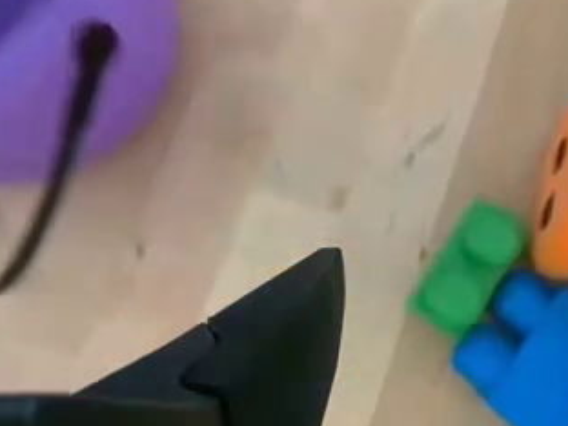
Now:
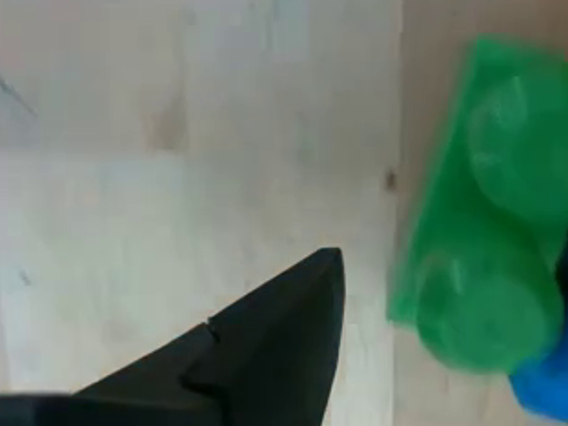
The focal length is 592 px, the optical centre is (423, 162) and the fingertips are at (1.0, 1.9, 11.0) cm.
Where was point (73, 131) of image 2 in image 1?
[298, 191]
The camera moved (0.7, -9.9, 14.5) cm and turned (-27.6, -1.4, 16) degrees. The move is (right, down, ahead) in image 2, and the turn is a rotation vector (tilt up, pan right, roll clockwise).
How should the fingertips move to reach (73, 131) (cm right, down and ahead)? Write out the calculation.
Same point in image 1: (298, 191)
Lens distortion: small
Without the rotation = (298, 191) rotated by (27.6, 1.4, -16) degrees = (275, -70)
Disparity in x = 275 - 73 = 202 px
Pixels from centre = 275 - 423 = -148 px
Depth = (focal length · move right - pixels from centre · move ahead) / disparity = (592 · 0.7 - (-148) · 14.5) / 202 = (414.4 - (-2146)) / 202 = 2560.4 / 202 = 12.7 cm
Right of the camera = (x - centre x) · depth / focal length = (73 - 423) · 12.7 / 592 = -7.5 cm
Down from the camera = (y - centre y) · depth / focal length = (131 - 162) · 12.7 / 592 = -0.7 cm
From the fingertips = (right, down, depth) - fingertips = (-7.5, -0.7, 12.7) - (1.0, 1.9, 11.0) = (-8.5, -2.6, 1.7) cm
Is that point where the fingertips would close? no
